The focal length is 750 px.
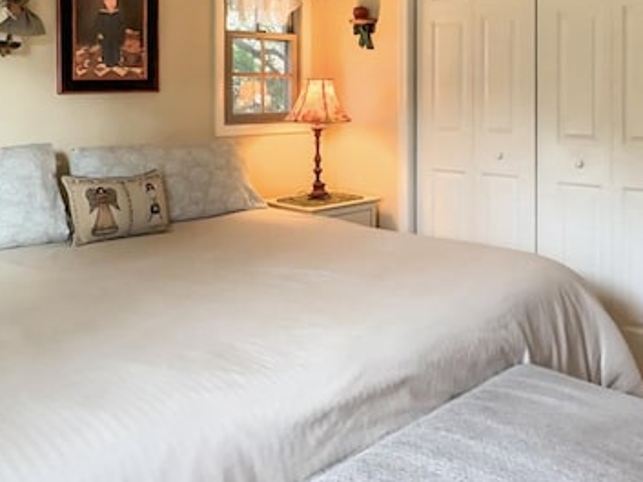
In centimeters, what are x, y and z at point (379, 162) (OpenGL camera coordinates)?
(32, 42, -403)

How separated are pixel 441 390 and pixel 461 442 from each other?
0.26 meters

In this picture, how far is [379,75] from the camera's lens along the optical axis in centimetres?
395

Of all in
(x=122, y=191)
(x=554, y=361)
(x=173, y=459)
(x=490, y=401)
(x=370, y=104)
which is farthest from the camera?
(x=370, y=104)

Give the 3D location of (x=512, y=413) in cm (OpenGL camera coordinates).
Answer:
(43, -39, -168)

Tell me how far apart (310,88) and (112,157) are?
1146mm

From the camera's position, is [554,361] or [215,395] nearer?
[215,395]

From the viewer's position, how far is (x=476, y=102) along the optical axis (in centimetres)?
357

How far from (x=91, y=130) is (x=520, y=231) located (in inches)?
77.6

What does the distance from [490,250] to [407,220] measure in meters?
1.41

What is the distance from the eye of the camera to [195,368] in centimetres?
157

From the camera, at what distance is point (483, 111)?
139 inches

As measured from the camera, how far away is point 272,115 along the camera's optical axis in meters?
4.04

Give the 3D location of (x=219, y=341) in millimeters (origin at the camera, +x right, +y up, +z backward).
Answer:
(-221, -221, -1733)

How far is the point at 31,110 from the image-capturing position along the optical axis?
3183 mm

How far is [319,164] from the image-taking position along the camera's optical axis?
13.2 ft

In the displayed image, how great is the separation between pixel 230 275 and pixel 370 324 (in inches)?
25.3

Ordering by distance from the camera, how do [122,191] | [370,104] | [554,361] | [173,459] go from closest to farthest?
1. [173,459]
2. [554,361]
3. [122,191]
4. [370,104]

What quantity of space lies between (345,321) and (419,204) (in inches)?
85.8

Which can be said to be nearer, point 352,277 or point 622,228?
point 352,277

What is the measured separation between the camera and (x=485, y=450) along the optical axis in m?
1.52

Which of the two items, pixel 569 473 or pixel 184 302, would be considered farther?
pixel 184 302

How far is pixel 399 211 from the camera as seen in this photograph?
13.0 feet
